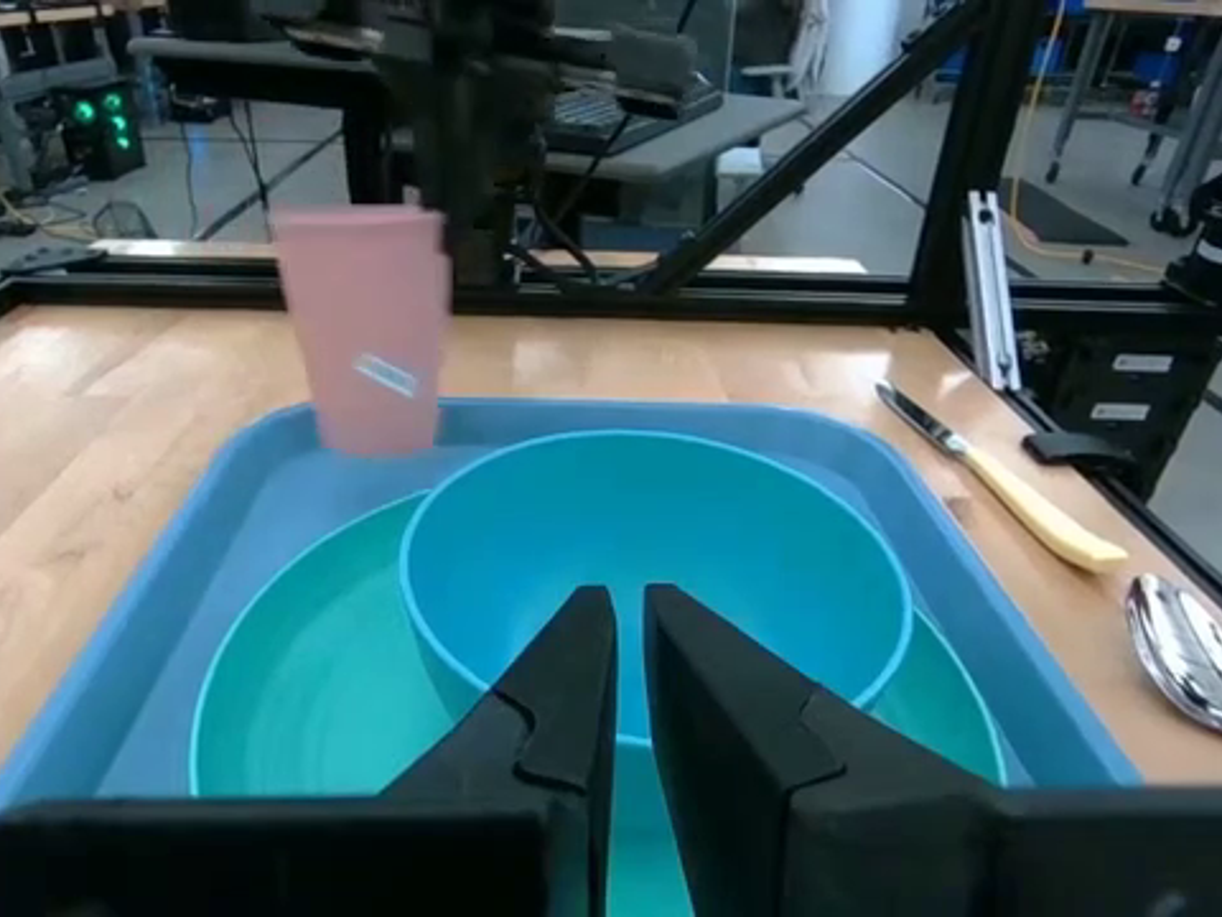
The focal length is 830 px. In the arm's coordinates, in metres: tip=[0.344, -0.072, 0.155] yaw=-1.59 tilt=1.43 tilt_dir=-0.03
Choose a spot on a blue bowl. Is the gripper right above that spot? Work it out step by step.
Blue bowl: pixel (617, 508)
Going straight down, the gripper lands: below the image
Error right in the image ~ 0.019 m
Error up in the image ~ 0.153 m
Image right, in the arm's axes = (cos(yaw), sin(yaw)) = (cos(-1.59), sin(-1.59)) = (-0.019, -1.000)
Image up, in the arm's axes = (-sin(yaw), cos(yaw)) = (1.000, -0.019)
Move = error right * image right + error up * image up = 0.019 * (-0.019, -1.000) + 0.153 * (1.000, -0.019) = (0.153, -0.022) m
Goal = tip + move = (0.344, -0.072) + (0.153, -0.022) = (0.497, -0.094) m
Distance to move = sqrt(0.153**2 + (-0.022)**2) = 0.155 m
Lined up (within 0.02 m)? 0.155 >= 0.02, so no
